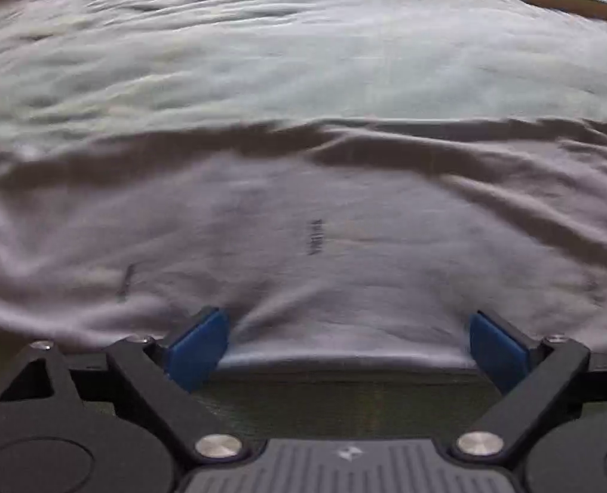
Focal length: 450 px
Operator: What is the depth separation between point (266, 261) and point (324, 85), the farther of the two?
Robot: Around 106 millimeters
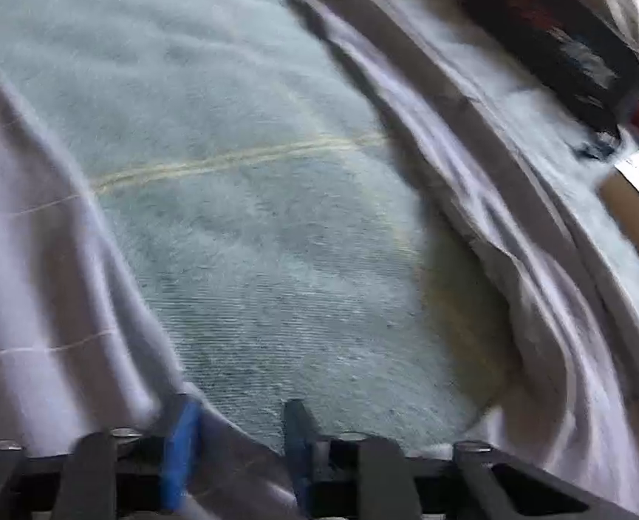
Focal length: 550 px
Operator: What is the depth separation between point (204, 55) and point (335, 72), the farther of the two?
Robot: Around 41 millimeters
